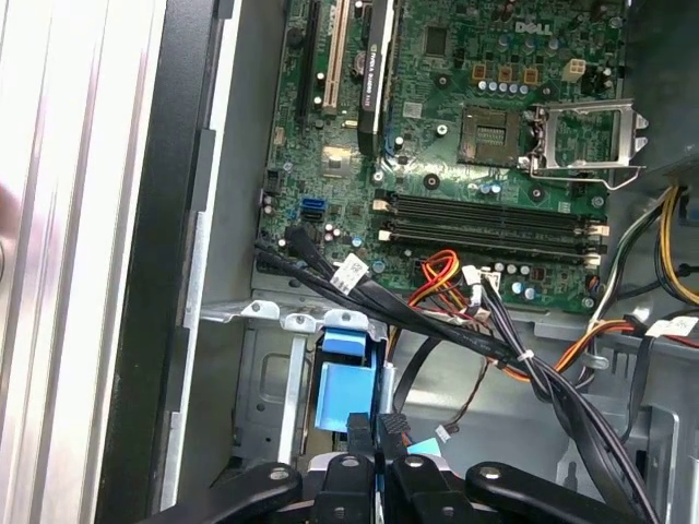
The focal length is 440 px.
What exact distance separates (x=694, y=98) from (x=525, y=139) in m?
0.095

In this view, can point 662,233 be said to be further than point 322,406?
Yes

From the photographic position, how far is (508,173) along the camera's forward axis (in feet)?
1.018

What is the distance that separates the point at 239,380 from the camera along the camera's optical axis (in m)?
0.326

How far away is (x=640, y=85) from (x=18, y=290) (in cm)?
48.9

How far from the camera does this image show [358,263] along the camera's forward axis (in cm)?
23.5

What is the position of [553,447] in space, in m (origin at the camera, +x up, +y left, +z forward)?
(-0.134, -0.153, 0.319)

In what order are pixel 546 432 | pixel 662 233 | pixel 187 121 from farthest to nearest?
1. pixel 546 432
2. pixel 662 233
3. pixel 187 121

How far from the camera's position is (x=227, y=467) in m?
0.307

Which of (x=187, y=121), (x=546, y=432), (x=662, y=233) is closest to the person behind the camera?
(x=187, y=121)

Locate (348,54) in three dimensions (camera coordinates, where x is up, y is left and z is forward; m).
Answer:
(0.155, -0.002, 0.315)

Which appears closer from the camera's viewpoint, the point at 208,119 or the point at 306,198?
the point at 208,119

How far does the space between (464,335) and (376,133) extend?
0.129 m

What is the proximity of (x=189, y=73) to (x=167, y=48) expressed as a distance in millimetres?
13

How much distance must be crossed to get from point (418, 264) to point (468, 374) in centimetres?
9.7

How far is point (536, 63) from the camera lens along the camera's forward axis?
31.2 centimetres

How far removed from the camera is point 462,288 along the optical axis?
0.847 ft

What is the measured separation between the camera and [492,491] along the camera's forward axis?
10.3 cm

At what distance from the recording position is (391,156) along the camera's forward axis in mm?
312

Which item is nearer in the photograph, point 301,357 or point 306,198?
point 301,357

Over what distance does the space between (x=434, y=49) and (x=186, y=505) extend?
1.064 feet

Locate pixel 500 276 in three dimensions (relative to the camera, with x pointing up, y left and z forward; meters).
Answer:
(-0.007, -0.108, 0.303)

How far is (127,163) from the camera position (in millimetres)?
344
